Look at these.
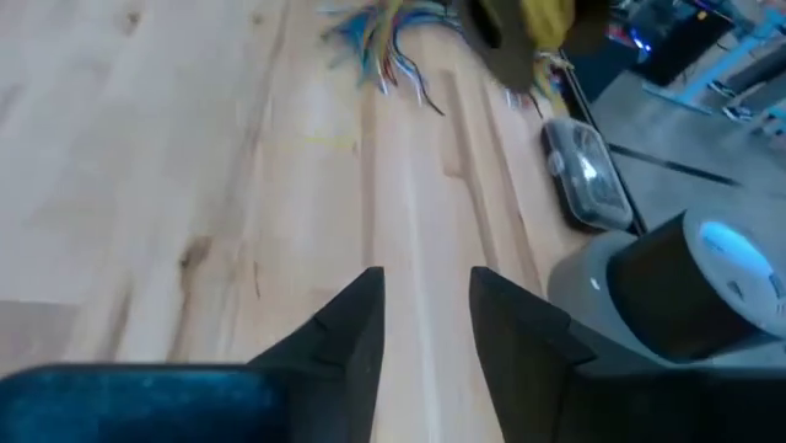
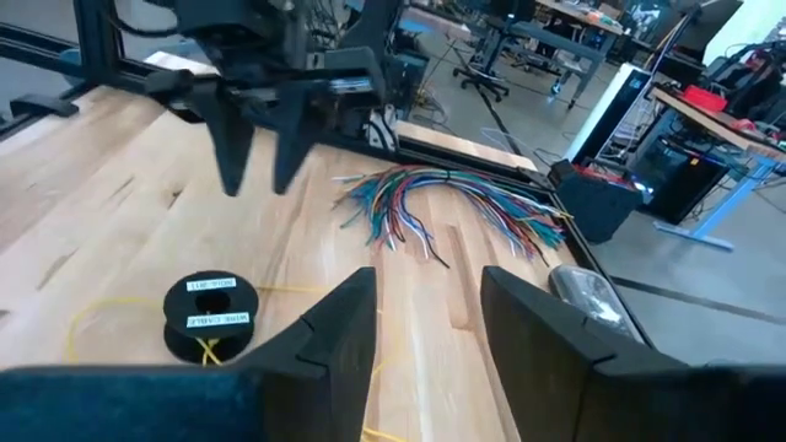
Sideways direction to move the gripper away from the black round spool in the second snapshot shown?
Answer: right
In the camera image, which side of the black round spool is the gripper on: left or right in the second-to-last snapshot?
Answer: left
